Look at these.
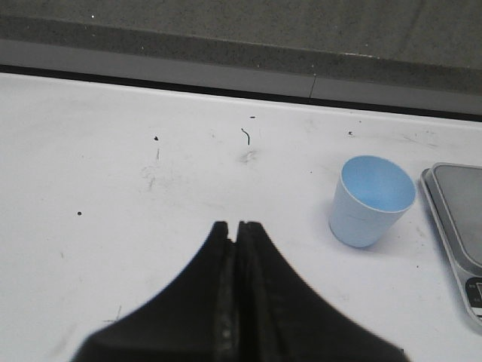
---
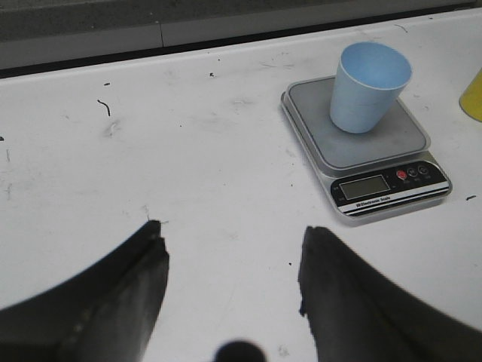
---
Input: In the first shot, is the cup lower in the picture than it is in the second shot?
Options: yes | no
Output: yes
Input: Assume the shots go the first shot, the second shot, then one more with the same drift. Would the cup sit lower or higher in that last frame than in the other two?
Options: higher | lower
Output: higher
